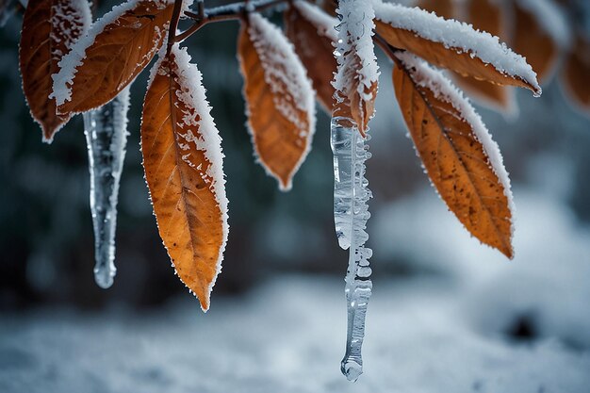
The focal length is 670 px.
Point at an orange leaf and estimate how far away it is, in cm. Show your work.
Location: (185, 171)
Edge pixels: (173, 47), (204, 309)
Span in pixels = √((204 − 173)² + (309 − 47)²) = 264 px
Physical span ≈ 7.7 cm
Depth = focal length × physical span ÷ span in pixels = 670 × 7.7 ÷ 264 = 19.5 cm
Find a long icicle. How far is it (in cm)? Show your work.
Location: (352, 232)
Edge pixels: (348, 119), (357, 377)
Span in pixels = √((357 − 348)² + (377 − 119)²) = 258 px
Physical span ≈ 7.8 cm
Depth = focal length × physical span ÷ span in pixels = 670 × 7.8 ÷ 258 = 20.3 cm
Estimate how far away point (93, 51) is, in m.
0.190
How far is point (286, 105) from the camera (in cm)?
25.2
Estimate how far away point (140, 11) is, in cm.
19.7
